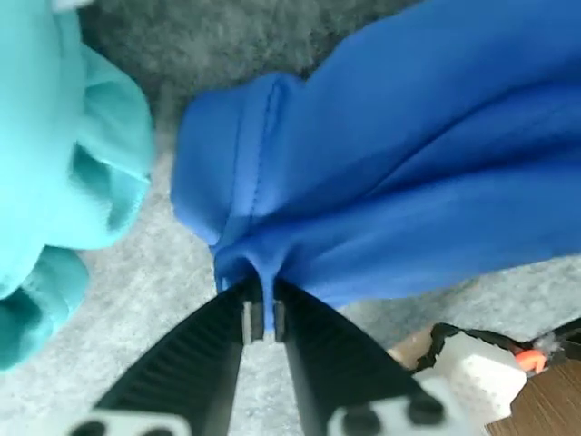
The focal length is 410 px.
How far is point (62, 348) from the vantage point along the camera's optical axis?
0.573 feet

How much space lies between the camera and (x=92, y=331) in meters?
0.17

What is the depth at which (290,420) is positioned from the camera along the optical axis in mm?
239

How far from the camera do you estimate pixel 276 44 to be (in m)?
0.12

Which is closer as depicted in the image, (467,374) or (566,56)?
(566,56)

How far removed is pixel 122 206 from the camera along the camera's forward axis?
0.12 m

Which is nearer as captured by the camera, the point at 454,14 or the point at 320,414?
the point at 320,414

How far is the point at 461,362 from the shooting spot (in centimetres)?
20.8

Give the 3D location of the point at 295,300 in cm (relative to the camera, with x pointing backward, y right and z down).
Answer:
(-12.0, 0.2, 2.4)

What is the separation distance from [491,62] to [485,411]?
0.21 meters

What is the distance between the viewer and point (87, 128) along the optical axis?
4.09 inches

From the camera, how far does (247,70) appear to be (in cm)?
11.9

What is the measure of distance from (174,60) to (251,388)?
16.6cm

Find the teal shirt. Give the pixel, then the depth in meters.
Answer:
(63, 155), 0.098 meters

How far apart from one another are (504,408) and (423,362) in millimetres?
58

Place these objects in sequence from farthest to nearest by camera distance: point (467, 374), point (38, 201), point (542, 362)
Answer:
point (542, 362) → point (467, 374) → point (38, 201)

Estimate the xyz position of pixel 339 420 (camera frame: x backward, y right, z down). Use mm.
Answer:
(-74, 9, 36)

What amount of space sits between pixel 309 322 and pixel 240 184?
0.141 feet
